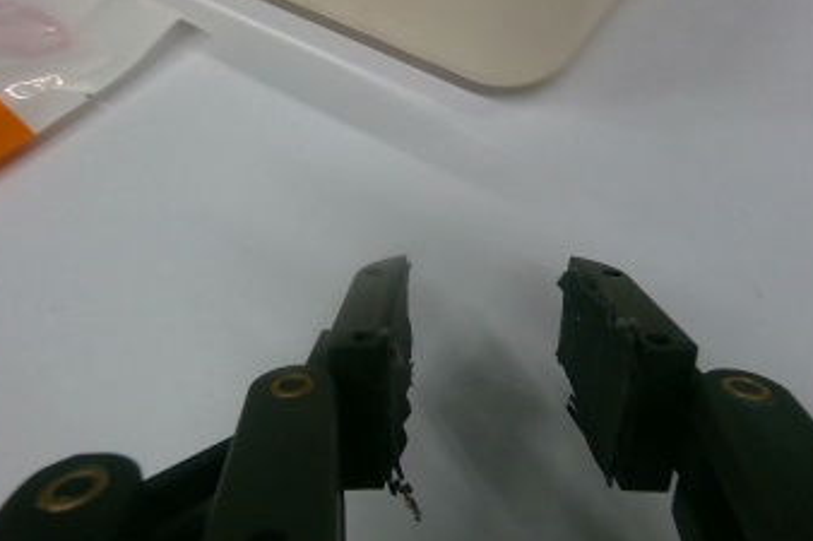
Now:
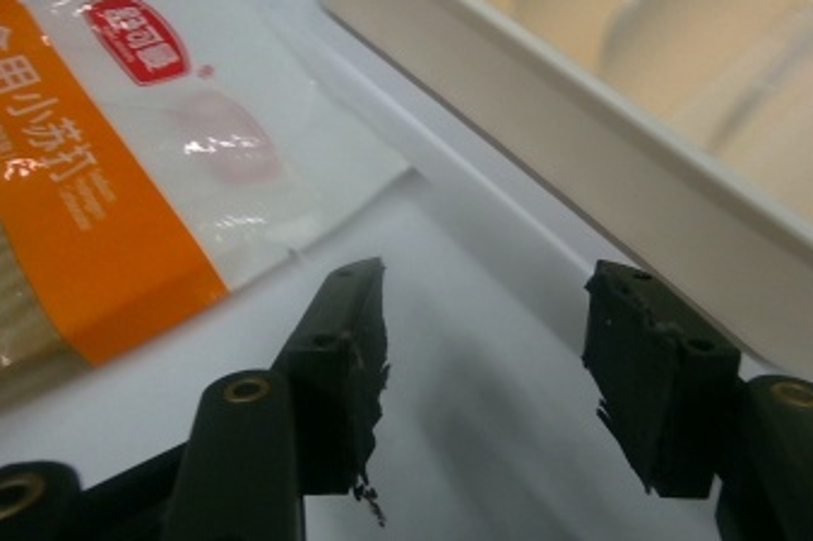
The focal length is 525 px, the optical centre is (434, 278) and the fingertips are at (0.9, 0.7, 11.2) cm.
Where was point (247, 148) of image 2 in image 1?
[42, 35]
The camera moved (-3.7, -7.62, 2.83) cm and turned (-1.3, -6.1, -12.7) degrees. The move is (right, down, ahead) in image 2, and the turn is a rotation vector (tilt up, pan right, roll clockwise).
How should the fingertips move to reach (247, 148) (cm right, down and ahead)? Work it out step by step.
Same point in image 1: (42, 35)
Lens distortion: small
With the camera's turn undone = (42, 35) rotated by (1.3, 6.1, 12.7) degrees = (178, -34)
Shift in y = -34 - 148 = -182 px
Pixels from centre = -34 - 278 = -312 px
Depth = (focal length · move down - pixels from centre · move ahead) / shift = (525 · (-7.62) - (-312) · 2.83) / (-182) = (-4000.5 - (-882.96)) / (-182) = -3117.54 / (-182) = 17.1 cm
Right of the camera = (x - centre x) · depth / focal length = (247 - 434) · 17.1 / 525 = -6.1 cm
Down from the camera = (y - centre y) · depth / focal length = (148 - 278) · 17.1 / 525 = -4.2 cm
Offset = (right, down, depth) - fingertips = (-6.1, -4.2, 17.1) - (0.9, 0.7, 11.2) = (-7.0, -4.9, 5.9) cm
Would closing now pinch that exact spot? no
